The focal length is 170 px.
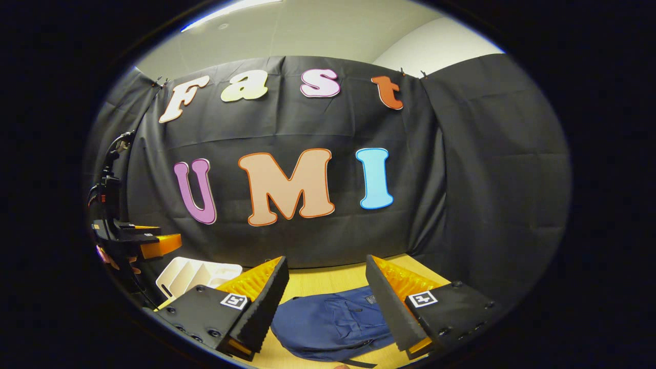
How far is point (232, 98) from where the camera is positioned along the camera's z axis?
1.743 ft

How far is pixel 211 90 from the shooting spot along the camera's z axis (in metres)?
0.51

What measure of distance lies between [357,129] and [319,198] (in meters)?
0.36

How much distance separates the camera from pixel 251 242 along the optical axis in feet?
1.89

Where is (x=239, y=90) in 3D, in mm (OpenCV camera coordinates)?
(-406, -506, 535)

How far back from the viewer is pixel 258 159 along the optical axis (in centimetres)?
54.9

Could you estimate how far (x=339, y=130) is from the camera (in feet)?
2.06

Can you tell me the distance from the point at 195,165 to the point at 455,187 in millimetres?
1248

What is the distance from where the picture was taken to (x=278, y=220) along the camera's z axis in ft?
1.93

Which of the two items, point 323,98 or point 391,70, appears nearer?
point 323,98

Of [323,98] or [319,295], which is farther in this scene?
[323,98]

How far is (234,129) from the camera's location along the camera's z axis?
1.772 ft

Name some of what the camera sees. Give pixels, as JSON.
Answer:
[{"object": "dark blue fabric schoolbag", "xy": [330, 325]}]

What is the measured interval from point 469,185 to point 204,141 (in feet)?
4.10

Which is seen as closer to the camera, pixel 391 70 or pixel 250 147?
pixel 250 147

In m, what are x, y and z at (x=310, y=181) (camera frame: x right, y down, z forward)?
(-0.068, -0.033, 0.604)

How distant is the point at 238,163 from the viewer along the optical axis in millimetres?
540

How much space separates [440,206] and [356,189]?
1.727 ft
